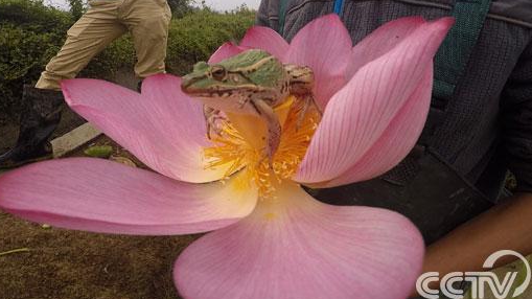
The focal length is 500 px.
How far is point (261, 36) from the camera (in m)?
0.528
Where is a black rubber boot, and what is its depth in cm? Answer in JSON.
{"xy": [32, 128], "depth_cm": 175.2}
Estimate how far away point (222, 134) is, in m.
0.493
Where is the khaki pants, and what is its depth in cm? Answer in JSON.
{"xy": [110, 28], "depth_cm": 182.2}
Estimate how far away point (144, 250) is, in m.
1.363
